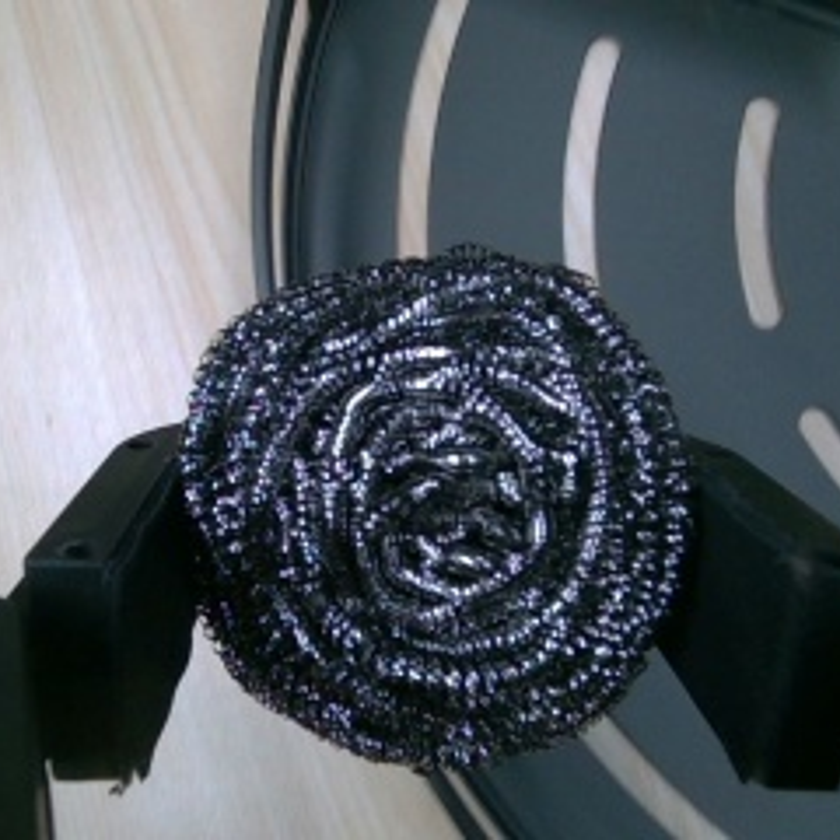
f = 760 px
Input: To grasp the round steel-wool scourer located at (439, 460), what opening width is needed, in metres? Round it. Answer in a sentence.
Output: From the image, the width of the round steel-wool scourer located at (439, 460) is estimated at 0.04 m.
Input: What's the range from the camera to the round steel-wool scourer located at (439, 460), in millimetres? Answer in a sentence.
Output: The estimated depth of the round steel-wool scourer located at (439, 460) from the camera is 64 mm.
